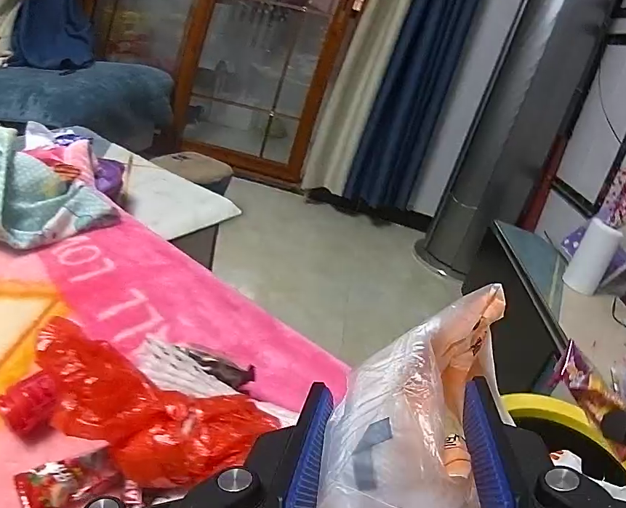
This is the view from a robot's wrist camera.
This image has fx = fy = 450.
- Distance from the spot at (69,46) to the spot at (444,481)? Use m. Tell me briefly.
- The spot at (444,481) and the spot at (69,46) are 2.60m apart.
- Estimate the distance that separates the spot at (85,33) and the spot at (243,455). Use m. Tell me briefly.
- Measured point to point, the spot at (85,33) and the spot at (243,455) are 2.62m apart.
- what depth is the spot at (401,46) at
Use m. Tell me briefly.
- Relative to the camera, the spot at (401,46) sits at a depth of 1.85m.
- i need the depth for the spot at (329,155)
Use m. Tell me briefly.
- From where the picture was taken, the spot at (329,155) is about 2.18m away.
- distance from camera to the spot at (85,33)? Use m. Tell me briefly.
- Looking through the camera, the spot at (85,33) is about 2.05m away.
- Is it more than 0.07m from the camera to the spot at (444,481)? Answer yes or no.
- yes
